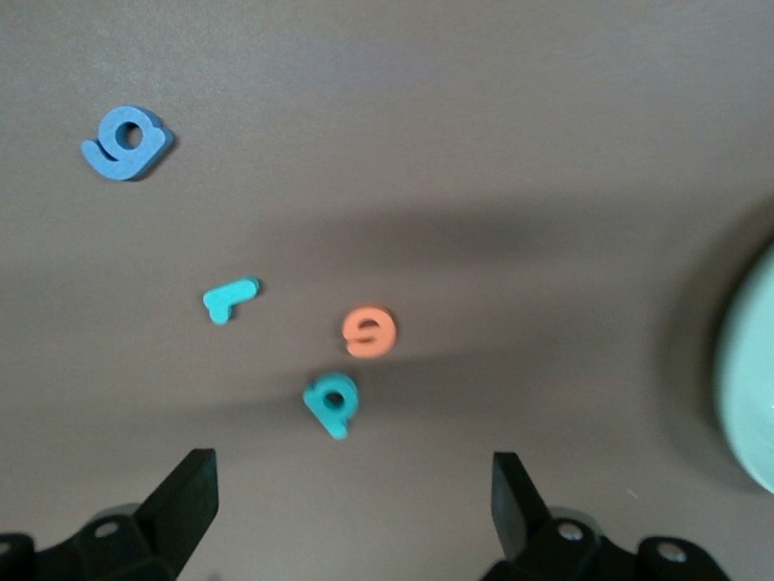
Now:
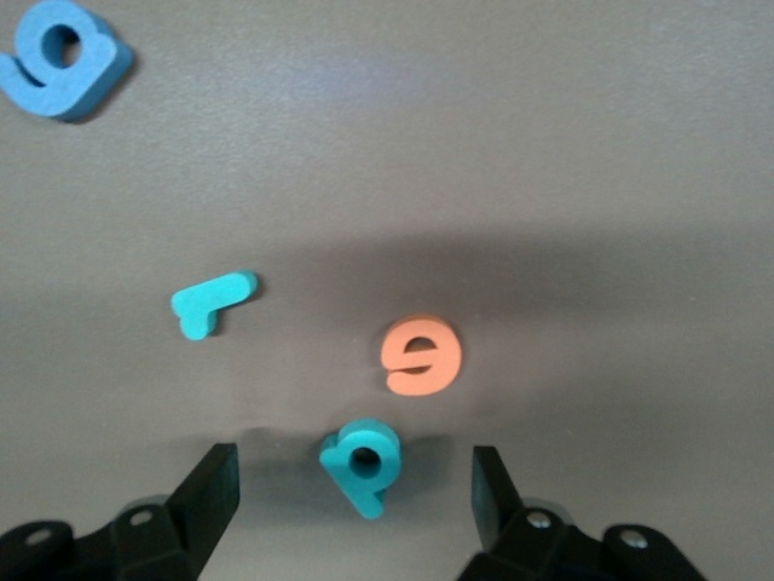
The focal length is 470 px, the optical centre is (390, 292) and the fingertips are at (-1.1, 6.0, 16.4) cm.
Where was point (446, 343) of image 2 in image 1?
[385, 323]
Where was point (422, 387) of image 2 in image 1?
[370, 352]
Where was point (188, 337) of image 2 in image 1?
[214, 321]
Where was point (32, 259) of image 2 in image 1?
[106, 274]
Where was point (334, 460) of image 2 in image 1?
[313, 399]
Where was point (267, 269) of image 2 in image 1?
[266, 275]
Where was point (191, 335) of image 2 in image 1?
[216, 321]
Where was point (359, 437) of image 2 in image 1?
[329, 384]
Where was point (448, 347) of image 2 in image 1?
[386, 326]
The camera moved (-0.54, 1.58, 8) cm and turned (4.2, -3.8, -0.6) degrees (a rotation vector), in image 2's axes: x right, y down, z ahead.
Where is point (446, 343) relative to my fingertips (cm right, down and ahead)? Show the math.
In image 1: (385, 323)
Lens distortion: small
Corrected for the turn = (385, 323) rotated by (-4.2, 3.8, 0.6) degrees = (416, 358)
Shift in x = 416 − 446 = -30 px
Pixels from centre = 416 − 390 = 26 px
Depth = (focal length × move right − pixels from centre × move ahead) / shift = (470 × (-0.54) − 26 × 8) / (-30) = (-253.8 − 208) / (-30) = -461.8 / (-30) = 15.4 cm
Right of the camera = (x − centre x) × depth / focal length = (446 − 390) × 15.4 / 470 = 1.8 cm
Down from the camera = (y − centre y) × depth / focal length = (343 − 292) × 15.4 / 470 = 1.7 cm
Offset = (right, down, depth) − fingertips = (1.8, 1.7, 15.4) − (-1.1, 6.0, 16.4) = (2.9, -4.3, -1.0) cm
Between the fingers? no
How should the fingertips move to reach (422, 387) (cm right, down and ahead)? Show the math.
In image 1: (370, 352)
Lens distortion: small
Corrected for the turn = (370, 352) rotated by (-4.2, 3.8, 0.6) degrees = (400, 387)
Shift in x = 400 − 422 = -22 px
Pixels from centre = 400 − 390 = 10 px
Depth = (focal length × move right − pixels from centre × move ahead) / shift = (470 × (-0.54) − 10 × 8) / (-22) = (-253.8 − 80) / (-22) = -333.8 / (-22) = 15.2 cm
Right of the camera = (x − centre x) × depth / focal length = (422 − 390) × 15.2 / 470 = 1.0 cm
Down from the camera = (y − centre y) × depth / focal length = (387 − 292) × 15.2 / 470 = 3.1 cm
Offset = (right, down, depth) − fingertips = (1.0, 3.1, 15.2) − (-1.1, 6.0, 16.4) = (2.1, -2.9, -1.2) cm
Between the fingers? no
